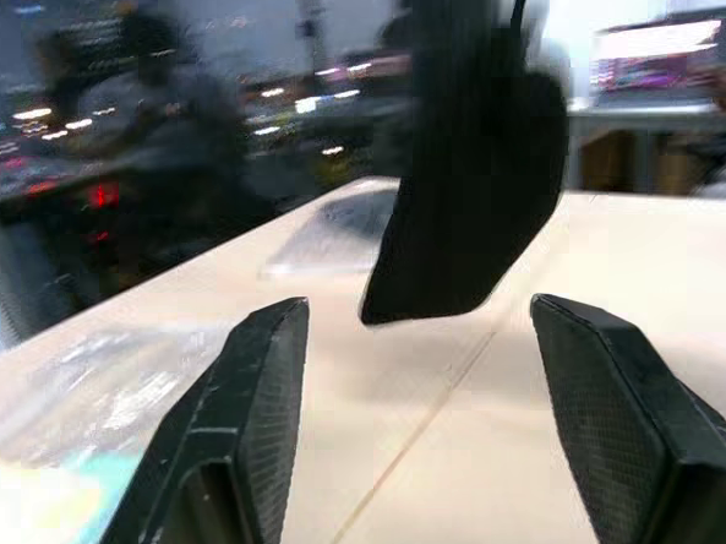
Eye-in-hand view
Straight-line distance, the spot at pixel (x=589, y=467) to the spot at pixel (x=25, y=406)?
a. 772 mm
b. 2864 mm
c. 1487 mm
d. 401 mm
d
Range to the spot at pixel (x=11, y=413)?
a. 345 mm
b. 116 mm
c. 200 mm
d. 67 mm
a
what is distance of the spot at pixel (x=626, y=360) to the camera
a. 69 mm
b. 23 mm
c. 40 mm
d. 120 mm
a
